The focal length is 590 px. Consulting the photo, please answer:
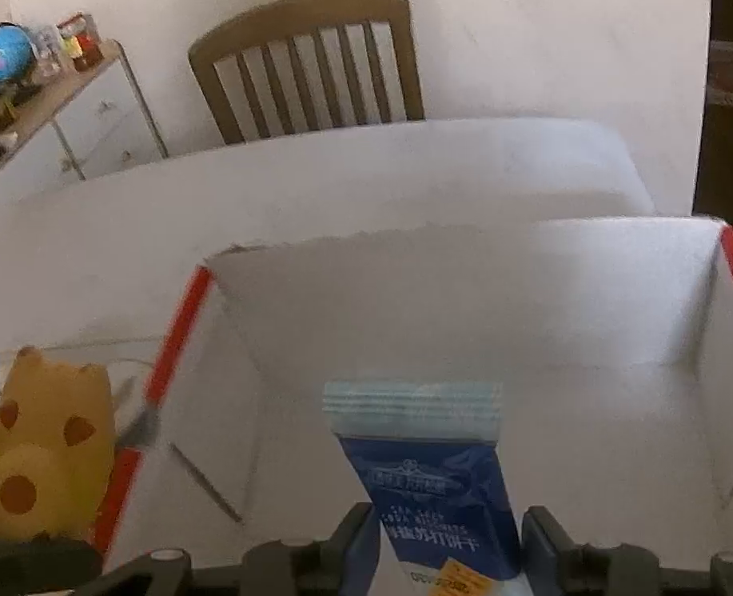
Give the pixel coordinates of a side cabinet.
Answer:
(75, 129)

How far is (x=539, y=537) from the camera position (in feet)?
0.337

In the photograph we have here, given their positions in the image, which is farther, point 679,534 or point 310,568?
point 679,534

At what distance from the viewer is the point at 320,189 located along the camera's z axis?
50.7cm

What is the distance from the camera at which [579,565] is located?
0.088 meters

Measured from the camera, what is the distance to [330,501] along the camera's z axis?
29.5 centimetres

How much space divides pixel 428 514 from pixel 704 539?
0.195 meters

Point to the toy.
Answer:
(47, 445)

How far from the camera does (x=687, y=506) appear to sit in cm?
23.8

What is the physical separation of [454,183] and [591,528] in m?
0.296

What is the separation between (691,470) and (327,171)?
394 millimetres

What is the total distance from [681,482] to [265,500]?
22.3 cm

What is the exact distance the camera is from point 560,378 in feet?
1.014

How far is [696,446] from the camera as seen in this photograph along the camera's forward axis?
0.258 m

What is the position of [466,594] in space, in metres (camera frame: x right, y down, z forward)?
(0.022, 0.069, 0.122)

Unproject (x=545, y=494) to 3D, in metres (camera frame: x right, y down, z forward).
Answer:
(0.087, 0.096, 0.264)

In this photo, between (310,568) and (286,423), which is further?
(286,423)

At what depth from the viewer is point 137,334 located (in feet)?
1.470
